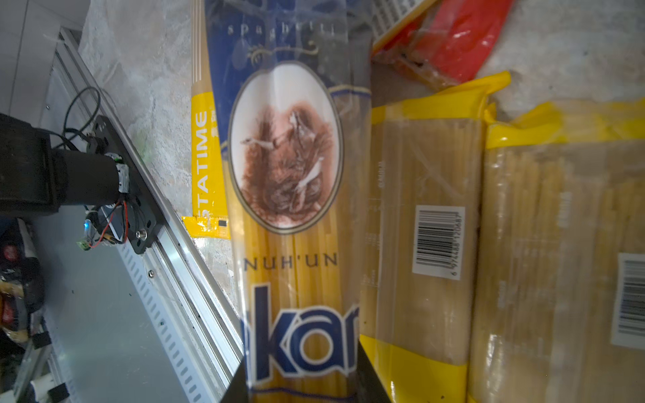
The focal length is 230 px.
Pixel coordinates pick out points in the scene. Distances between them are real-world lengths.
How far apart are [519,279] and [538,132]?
6.6 centimetres

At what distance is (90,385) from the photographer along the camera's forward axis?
0.42 m

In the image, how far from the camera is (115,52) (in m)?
0.33

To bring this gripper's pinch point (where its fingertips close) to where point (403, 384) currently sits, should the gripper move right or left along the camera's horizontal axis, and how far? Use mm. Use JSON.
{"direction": "right", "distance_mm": 57}

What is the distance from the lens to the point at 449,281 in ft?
0.42

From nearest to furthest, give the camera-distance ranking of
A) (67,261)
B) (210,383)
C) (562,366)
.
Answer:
(562,366) → (210,383) → (67,261)

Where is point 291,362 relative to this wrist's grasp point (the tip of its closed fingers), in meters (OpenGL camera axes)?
(-0.006, 0.015, 0.038)

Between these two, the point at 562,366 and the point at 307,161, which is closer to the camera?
the point at 307,161

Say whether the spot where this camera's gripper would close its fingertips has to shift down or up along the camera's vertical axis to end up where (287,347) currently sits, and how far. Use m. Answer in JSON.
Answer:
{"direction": "up", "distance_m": 0.019}

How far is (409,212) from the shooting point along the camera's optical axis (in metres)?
0.13

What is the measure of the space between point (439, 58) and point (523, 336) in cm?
14.4

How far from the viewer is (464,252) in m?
0.12

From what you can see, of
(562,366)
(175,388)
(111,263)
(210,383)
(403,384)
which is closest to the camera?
(562,366)

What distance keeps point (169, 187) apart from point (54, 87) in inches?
15.15

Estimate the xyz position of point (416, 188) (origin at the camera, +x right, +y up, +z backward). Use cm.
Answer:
(6.0, 1.3, -13.1)

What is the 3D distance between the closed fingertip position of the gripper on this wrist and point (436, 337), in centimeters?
8.3

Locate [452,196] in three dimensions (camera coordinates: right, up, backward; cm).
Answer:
(7.7, 0.8, -12.3)

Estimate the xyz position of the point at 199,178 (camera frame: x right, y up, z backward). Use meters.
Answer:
(-0.108, 0.031, -0.216)

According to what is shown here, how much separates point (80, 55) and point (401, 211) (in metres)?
0.57

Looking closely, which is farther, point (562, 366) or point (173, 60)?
point (173, 60)

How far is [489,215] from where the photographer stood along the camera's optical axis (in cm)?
11.8

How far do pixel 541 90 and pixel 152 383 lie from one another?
0.49 metres

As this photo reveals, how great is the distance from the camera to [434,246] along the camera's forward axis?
0.13m

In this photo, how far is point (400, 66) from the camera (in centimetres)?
14.5

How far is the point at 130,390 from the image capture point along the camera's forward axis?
13.55 inches

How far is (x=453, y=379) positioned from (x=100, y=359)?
53.7 cm
